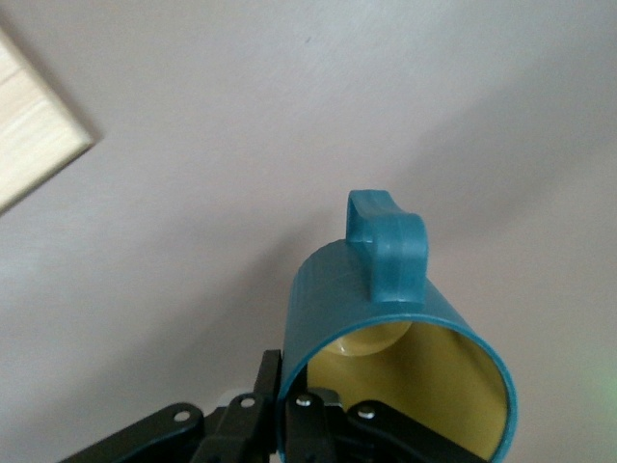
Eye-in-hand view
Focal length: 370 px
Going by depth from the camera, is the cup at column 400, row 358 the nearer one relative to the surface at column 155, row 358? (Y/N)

Y

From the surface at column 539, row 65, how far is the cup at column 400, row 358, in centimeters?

26.4 cm

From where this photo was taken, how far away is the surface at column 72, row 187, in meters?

0.298 m

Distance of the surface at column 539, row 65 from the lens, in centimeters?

29.9 cm

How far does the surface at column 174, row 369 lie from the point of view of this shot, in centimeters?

34.5 cm

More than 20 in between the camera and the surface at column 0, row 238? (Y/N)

N

